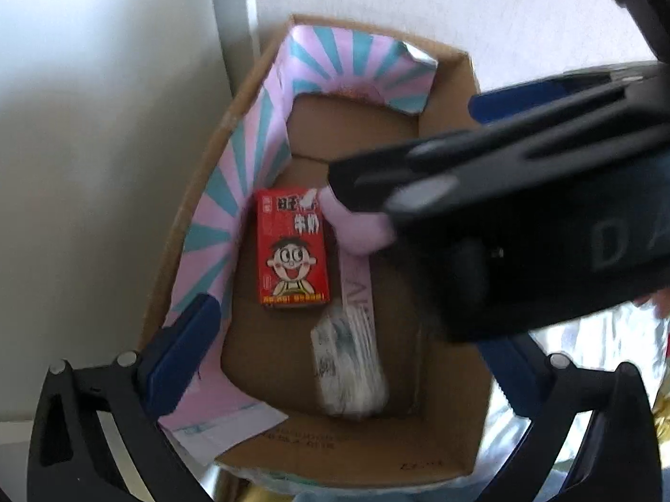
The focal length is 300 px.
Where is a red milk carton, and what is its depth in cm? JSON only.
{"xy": [293, 278], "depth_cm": 21.1}
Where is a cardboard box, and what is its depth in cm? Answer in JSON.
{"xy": [425, 438], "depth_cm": 16.4}
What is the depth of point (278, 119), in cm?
23.2
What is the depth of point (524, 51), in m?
0.23
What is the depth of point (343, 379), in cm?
19.5
